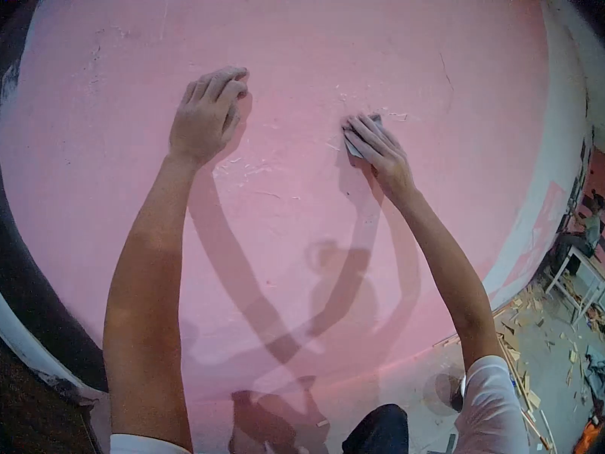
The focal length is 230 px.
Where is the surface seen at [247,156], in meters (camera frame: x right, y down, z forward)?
(-0.092, -0.119, 0.372)

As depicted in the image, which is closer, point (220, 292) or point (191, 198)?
point (191, 198)

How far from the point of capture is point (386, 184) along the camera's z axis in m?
0.382

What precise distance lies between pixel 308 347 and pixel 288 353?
0.079 meters

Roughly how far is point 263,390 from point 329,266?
0.891m

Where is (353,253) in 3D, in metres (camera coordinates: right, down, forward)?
(0.124, 0.064, 0.558)

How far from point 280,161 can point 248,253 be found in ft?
0.667

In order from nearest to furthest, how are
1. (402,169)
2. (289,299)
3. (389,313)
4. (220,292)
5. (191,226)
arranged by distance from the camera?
(402,169), (191,226), (220,292), (289,299), (389,313)

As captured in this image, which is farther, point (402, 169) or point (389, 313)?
point (389, 313)

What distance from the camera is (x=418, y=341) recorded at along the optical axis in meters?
1.161

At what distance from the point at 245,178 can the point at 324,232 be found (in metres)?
0.205

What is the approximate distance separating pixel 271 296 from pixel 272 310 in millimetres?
56

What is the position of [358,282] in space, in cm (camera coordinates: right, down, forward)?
(15.9, 15.5, 62.9)

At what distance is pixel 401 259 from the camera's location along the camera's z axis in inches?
25.08

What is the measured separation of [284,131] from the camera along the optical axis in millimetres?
368

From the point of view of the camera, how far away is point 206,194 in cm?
38.3

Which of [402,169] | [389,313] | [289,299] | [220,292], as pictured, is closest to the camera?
[402,169]

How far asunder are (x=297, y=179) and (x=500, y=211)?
2745 mm

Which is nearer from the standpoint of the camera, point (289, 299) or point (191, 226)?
point (191, 226)

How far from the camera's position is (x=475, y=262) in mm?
2336

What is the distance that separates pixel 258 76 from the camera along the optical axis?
1.081 ft

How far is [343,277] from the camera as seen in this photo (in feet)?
1.954

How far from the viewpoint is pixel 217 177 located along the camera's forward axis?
37.5cm
